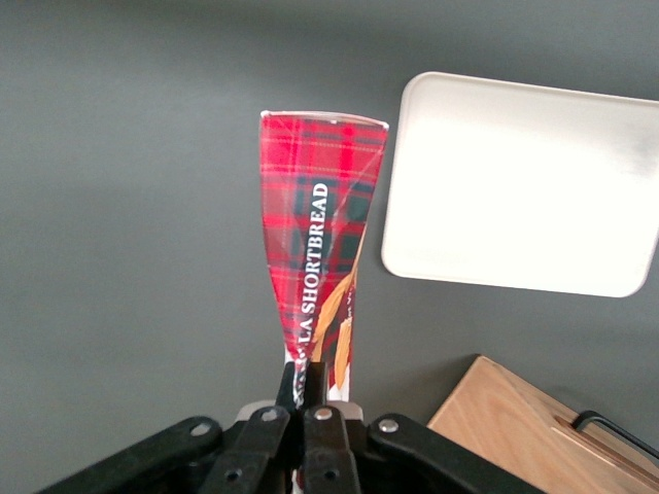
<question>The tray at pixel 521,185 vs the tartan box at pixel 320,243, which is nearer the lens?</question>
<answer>The nearer one is the tartan box.</answer>
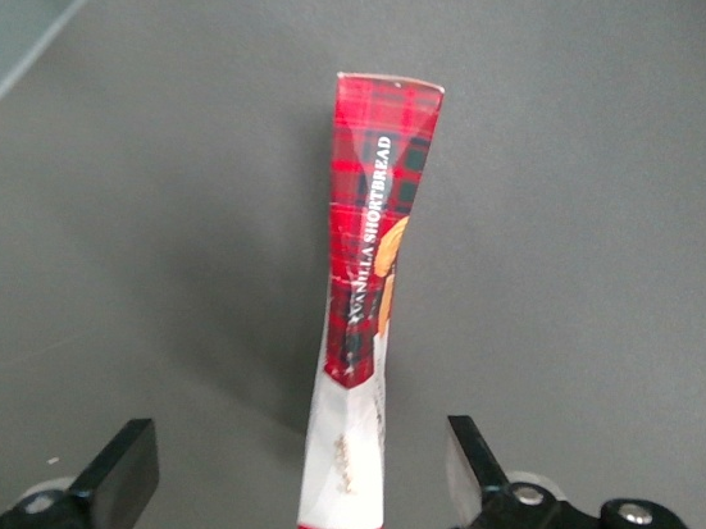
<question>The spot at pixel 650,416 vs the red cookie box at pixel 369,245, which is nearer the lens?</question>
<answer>The nearer one is the red cookie box at pixel 369,245.</answer>
